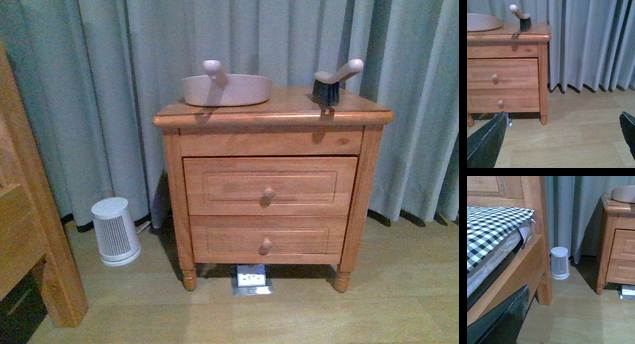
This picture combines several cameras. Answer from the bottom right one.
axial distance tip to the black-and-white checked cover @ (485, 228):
213mm
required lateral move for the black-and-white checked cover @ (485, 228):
left
